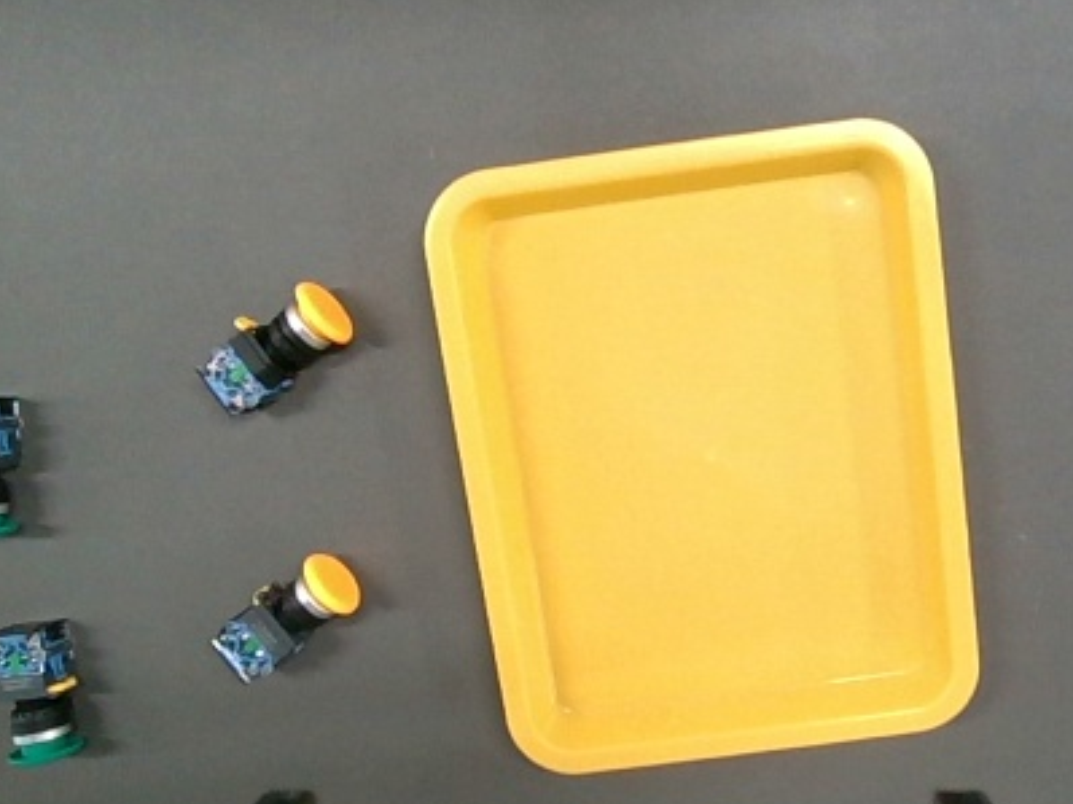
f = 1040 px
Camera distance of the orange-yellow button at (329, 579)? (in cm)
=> 58.2 centimeters
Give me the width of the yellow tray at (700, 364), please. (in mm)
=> 265 millimeters
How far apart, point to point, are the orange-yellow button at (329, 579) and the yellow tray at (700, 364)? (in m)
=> 0.240 meters
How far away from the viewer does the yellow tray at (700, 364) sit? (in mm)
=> 578 millimeters
